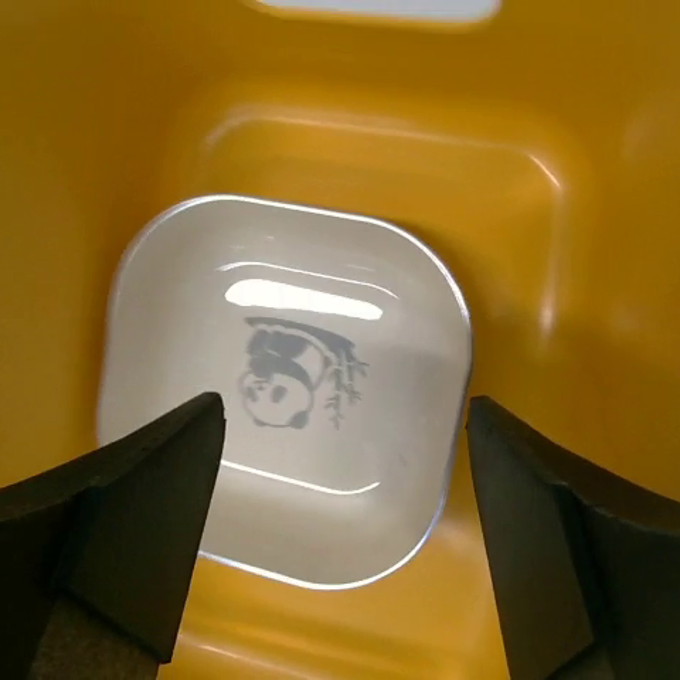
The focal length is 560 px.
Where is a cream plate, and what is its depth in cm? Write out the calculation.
Position in the image: (289, 276)
Endpoints: (247, 569), (312, 210)
Size in the image = √((312 − 247)² + (569 − 210)²) = 365 px
True size ≈ 14.1 cm
Distance = focal length × true size ÷ size in the image = 560 × 14.1 ÷ 365 = 21.6 cm
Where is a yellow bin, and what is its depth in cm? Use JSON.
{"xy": [622, 271], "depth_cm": 17.9}
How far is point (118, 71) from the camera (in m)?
0.193
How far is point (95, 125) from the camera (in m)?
0.198
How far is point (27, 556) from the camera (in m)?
0.060
